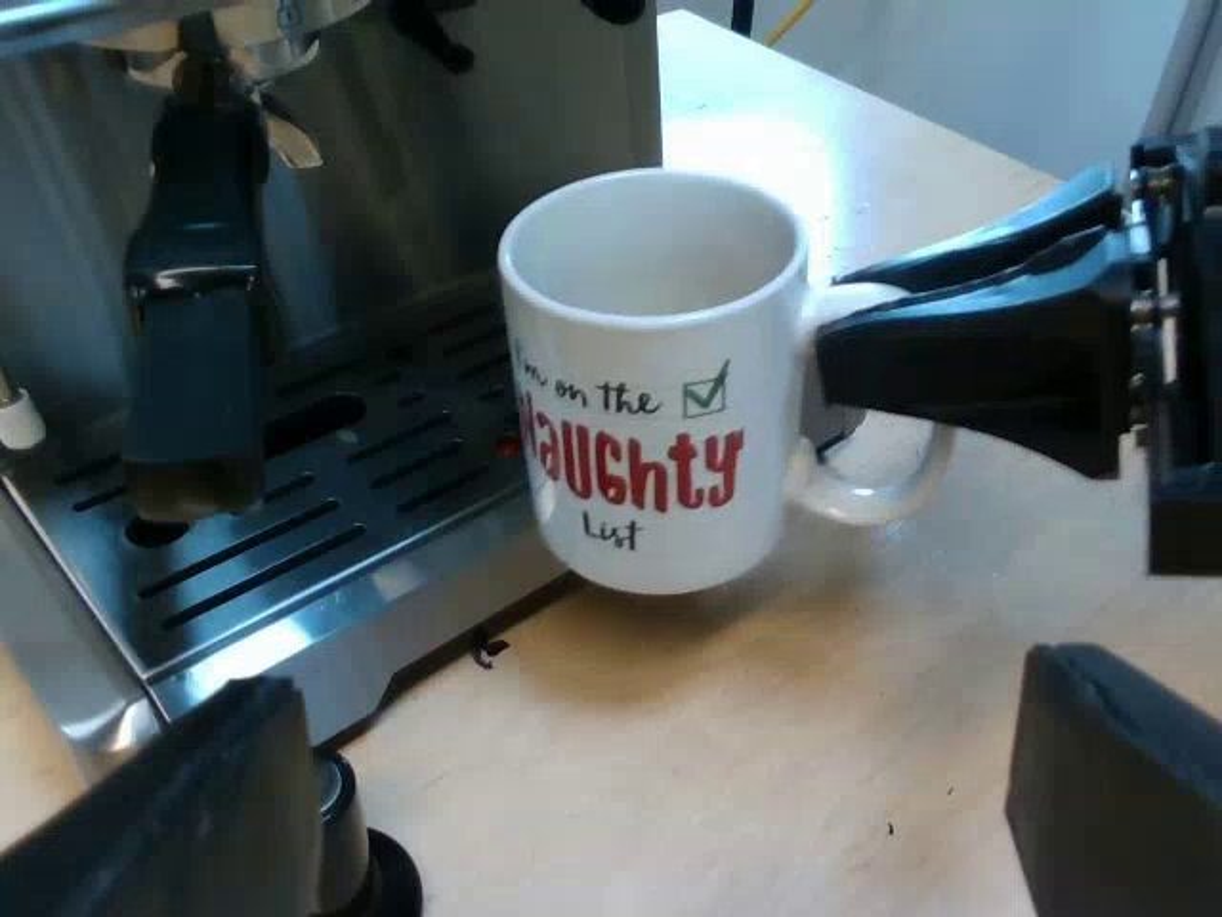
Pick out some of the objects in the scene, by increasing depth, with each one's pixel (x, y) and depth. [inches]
black portafilter: [193, 449], 7.3 in
silver espresso machine: [256, 398], 7.8 in
black metal coffee tamper: [365, 872], 12.0 in

